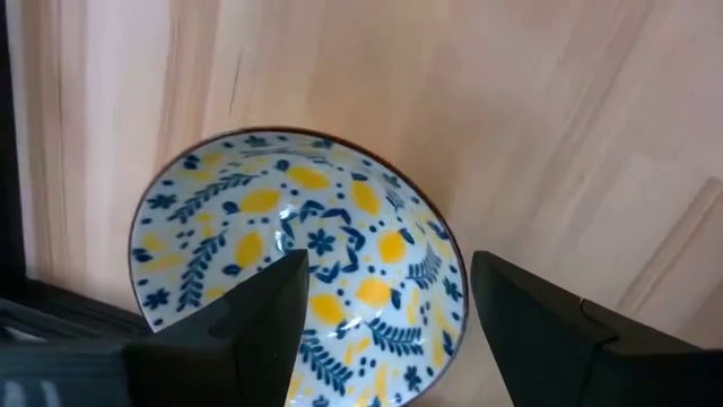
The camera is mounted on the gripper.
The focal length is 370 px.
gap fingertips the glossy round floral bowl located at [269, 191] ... 7 centimeters
